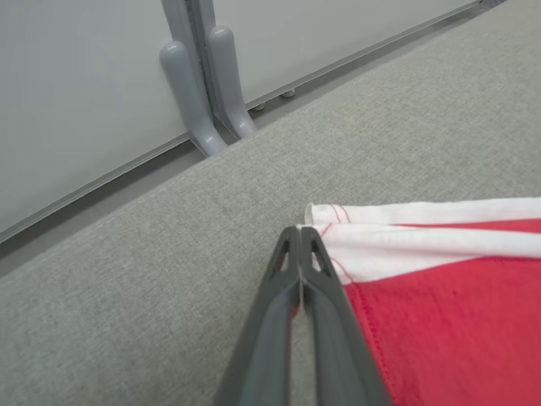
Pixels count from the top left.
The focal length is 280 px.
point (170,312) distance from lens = 12.6 centimeters
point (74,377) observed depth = 11.6 centimeters
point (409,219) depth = 14.0 centimeters
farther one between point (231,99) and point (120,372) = Point (231,99)
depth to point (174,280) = 13.3 centimeters
